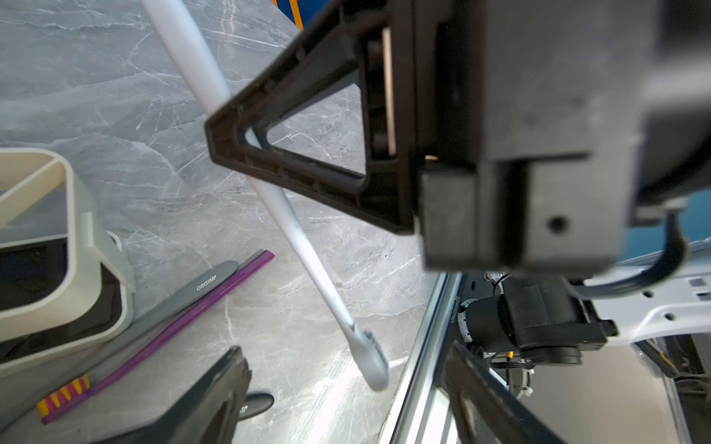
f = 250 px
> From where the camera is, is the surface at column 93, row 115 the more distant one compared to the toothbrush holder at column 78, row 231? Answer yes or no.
Yes.
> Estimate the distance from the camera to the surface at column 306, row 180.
8.4 centimeters.
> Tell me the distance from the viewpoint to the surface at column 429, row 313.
33.9 centimeters.
